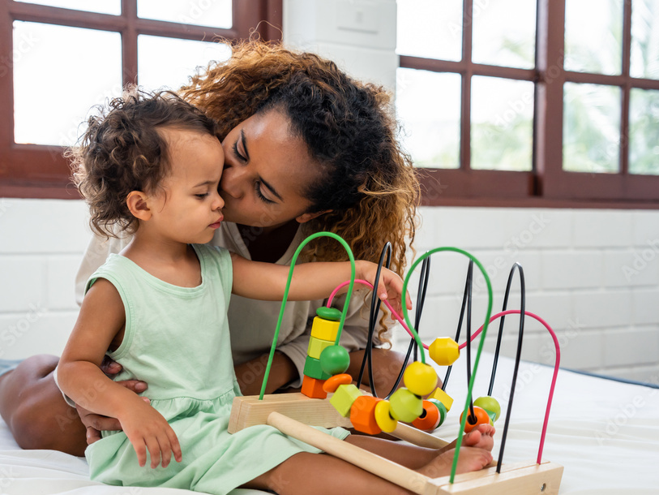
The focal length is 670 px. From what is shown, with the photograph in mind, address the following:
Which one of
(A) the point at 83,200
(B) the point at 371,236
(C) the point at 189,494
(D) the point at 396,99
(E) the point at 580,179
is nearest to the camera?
(C) the point at 189,494

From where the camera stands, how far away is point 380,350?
4.07 feet

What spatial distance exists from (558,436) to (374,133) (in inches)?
22.7

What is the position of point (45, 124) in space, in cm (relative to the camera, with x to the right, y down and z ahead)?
(-73, -32, 170)

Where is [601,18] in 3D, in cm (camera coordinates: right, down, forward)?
(98, -83, 246)

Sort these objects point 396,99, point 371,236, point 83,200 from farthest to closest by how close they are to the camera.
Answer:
point 396,99, point 83,200, point 371,236

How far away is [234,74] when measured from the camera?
3.78 feet

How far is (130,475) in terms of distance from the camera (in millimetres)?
846

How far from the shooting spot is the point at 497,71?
2.24 m

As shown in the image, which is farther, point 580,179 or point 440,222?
point 580,179

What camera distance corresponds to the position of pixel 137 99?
0.99 meters

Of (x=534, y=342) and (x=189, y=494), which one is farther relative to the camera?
(x=534, y=342)

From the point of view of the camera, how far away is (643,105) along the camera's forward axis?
2.58m

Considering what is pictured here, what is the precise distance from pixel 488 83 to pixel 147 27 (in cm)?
113

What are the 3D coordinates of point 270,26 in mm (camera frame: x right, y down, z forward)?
(-169, -630, 1900)

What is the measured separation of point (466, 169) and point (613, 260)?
653 millimetres

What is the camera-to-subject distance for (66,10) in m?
1.67

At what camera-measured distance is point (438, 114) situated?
218cm

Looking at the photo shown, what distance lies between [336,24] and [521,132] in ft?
2.87

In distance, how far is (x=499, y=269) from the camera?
218 cm

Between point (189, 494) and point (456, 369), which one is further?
point (456, 369)

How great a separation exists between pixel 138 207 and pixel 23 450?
415 mm

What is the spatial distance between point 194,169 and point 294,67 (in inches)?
12.5
